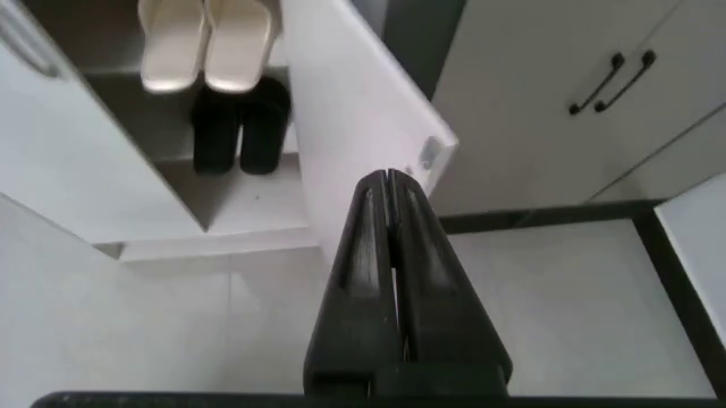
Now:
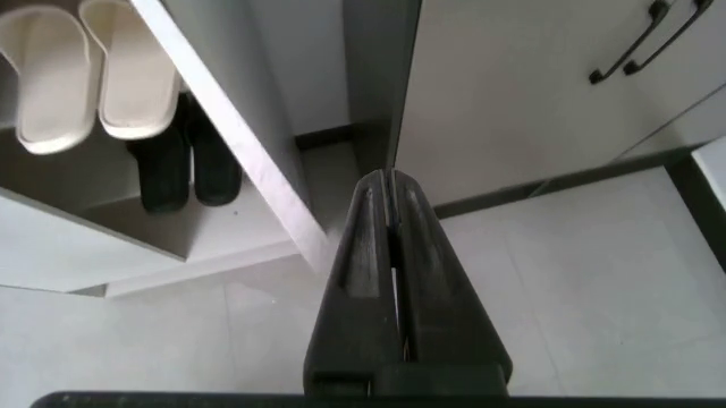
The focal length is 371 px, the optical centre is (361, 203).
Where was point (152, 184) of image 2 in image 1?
[205, 148]
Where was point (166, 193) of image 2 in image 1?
[214, 159]
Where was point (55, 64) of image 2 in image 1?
[177, 31]
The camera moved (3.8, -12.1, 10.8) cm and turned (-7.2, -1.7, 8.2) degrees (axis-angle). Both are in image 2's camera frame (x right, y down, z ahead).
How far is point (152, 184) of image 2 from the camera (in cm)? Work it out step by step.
Same point in image 1: (205, 148)
Lens distortion: small
With the camera's turn undone = (205, 148) rotated by (7.2, 1.7, -8.2) degrees = (205, 123)
Parallax in y = 123 - 184 = -61 px
Pixels from centre = 123 - 203 = -80 px
Depth = (focal length * move down - pixels from centre * move ahead) / parallax = (371 * (-12.1) - (-80) * 10.8) / (-61) = (-4489.1 - (-864)) / (-61) = -3625.1 / (-61) = 59.4 cm
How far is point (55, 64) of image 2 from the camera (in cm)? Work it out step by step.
Same point in image 1: (177, 31)
Lens distortion: small
With the camera's turn undone = (177, 31) rotated by (7.2, 1.7, -8.2) degrees = (152, 4)
Parallax in x = 152 - 55 = 97 px
Pixels from centre = 152 - 361 = -209 px
Depth = (focal length * move right - pixels from centre * move ahead) / parallax = (371 * 3.8 - (-209) * 10.8) / 97 = (1409.8 - (-2257.2)) / 97 = 3667 / 97 = 37.8 cm
